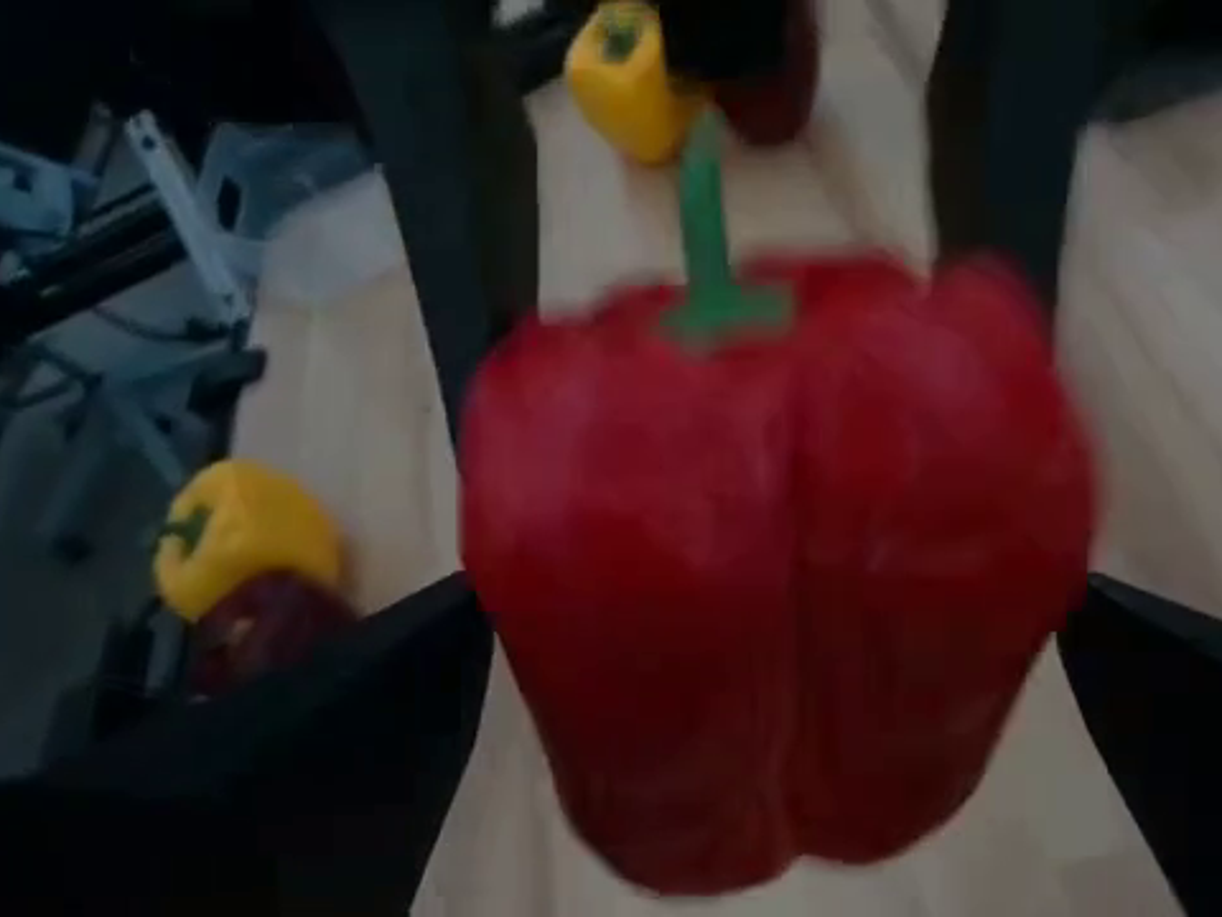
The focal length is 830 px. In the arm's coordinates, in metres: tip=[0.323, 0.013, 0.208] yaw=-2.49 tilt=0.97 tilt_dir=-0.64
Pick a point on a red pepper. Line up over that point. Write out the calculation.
Red pepper: pixel (777, 462)
Spot straight below the gripper: (786, 605)
Offset right in the image ≈ 0.010 m
Offset up in the image ≈ 0.001 m
Image right, in the arm's axes = (cos(yaw), sin(yaw)) = (cos(-2.49), sin(-2.49)) = (-0.795, -0.606)
Image up, in the arm's axes = (-sin(yaw), cos(yaw)) = (0.606, -0.795)
Move = offset right · image right + offset up · image up = 0.010 · (-0.795, -0.606) + 0.001 · (0.606, -0.795) = (-0.007, -0.007) m
New position = tip + move = (0.323, 0.013) + (-0.007, -0.007) = (0.316, 0.006) m
Length of the move = √((-0.007)² + (-0.007)²) = 0.010 m
Lined up already (within 0.02 m)? 0.010 < 0.02, so yes
